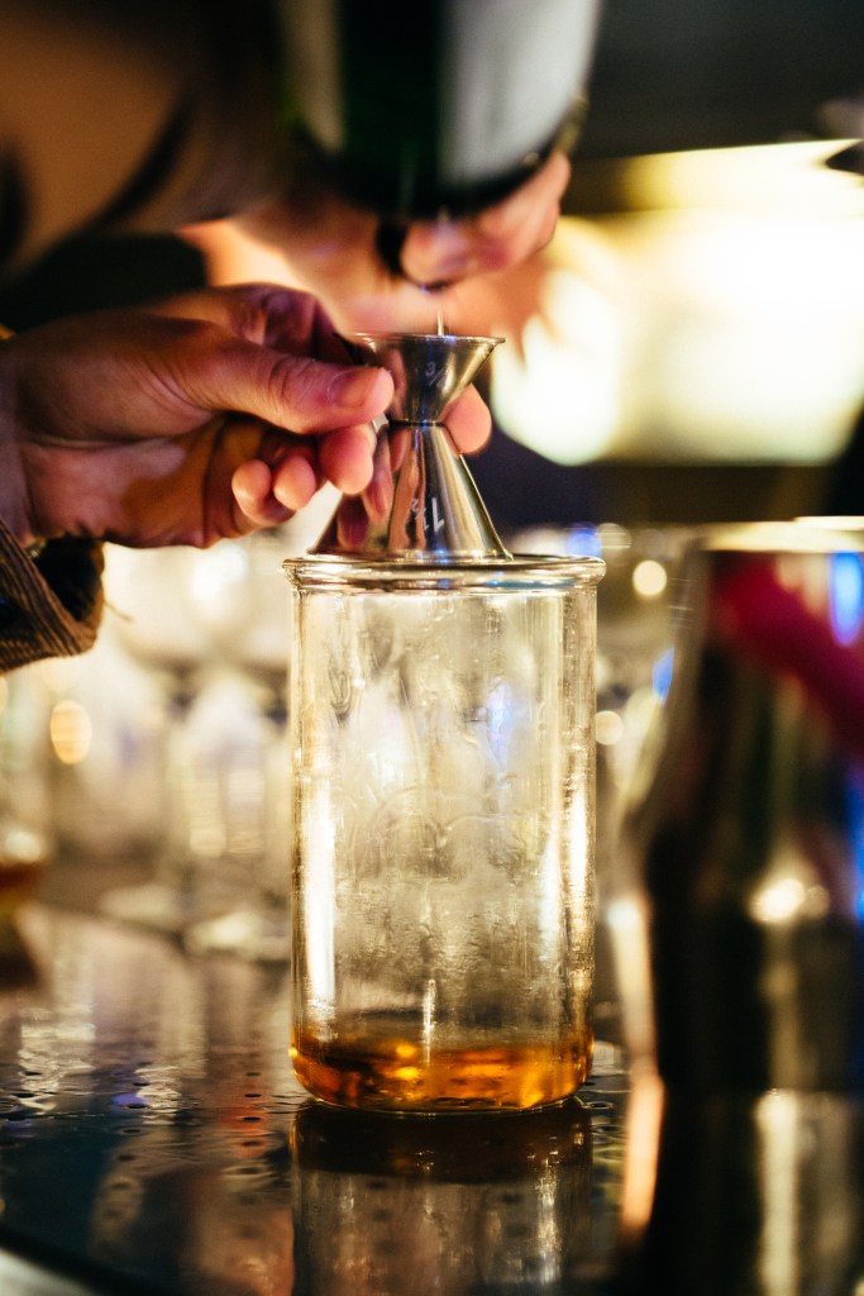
the glass jar rim @ (x=445, y=572) camera range: 0.759 m
lens-to-stainless steel jigger distance: 0.784 m
range to pixel (x=499, y=185): 0.929 m
viewer distance to pixel (x=702, y=156): 0.955 m
pixel (x=789, y=572) depth: 0.874 m
direct distance pixel (x=499, y=185)–the stainless steel jigger @ (x=419, y=457): 0.183 m
depth to pixel (x=429, y=449): 0.785 m
d(pixel (x=702, y=156), pixel (x=789, y=572)): 0.177 m
